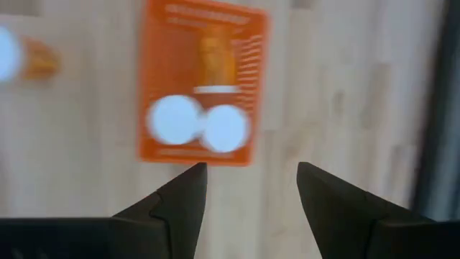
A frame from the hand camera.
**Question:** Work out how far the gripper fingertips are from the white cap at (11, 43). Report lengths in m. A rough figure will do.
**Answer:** 0.21 meters

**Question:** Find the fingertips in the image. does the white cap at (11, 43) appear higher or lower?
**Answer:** higher

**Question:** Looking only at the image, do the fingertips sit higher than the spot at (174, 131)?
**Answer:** no

